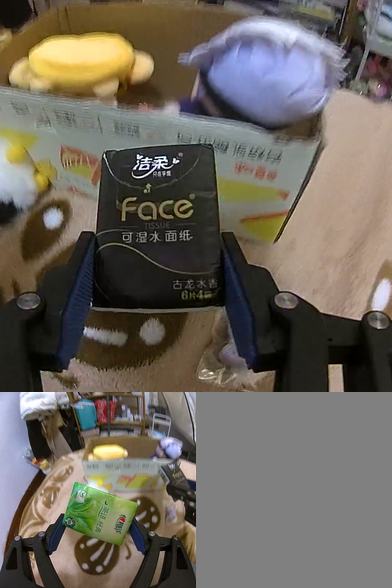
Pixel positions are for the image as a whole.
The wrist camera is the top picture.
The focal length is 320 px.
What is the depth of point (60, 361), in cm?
5.9
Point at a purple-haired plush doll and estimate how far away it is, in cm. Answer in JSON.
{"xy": [262, 74], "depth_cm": 12.2}
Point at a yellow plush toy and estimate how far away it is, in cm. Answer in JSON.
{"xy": [82, 64], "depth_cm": 22.7}
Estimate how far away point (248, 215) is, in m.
0.20
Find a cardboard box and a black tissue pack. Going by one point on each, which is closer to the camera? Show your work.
Cardboard box: pixel (159, 131), depth ≈ 16.9 cm
Black tissue pack: pixel (158, 224), depth ≈ 10.5 cm
Depths: 10.5 < 16.9
Answer: black tissue pack
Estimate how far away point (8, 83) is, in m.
0.25
